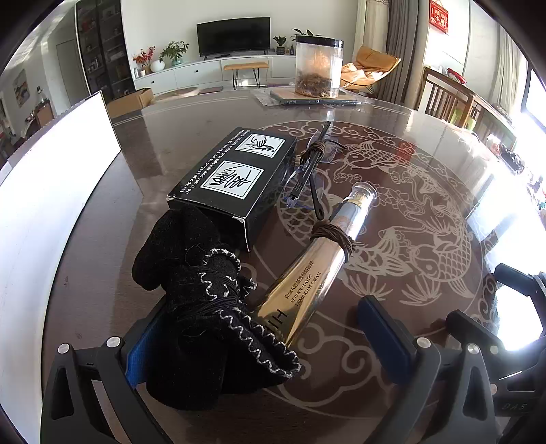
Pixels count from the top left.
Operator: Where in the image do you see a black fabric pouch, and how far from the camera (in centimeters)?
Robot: (204, 301), 7.8 cm
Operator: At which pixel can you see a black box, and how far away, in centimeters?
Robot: (235, 178), 12.7 cm
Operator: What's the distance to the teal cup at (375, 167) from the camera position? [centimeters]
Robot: Teal cup not found.
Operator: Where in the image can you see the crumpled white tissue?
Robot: No crumpled white tissue visible.
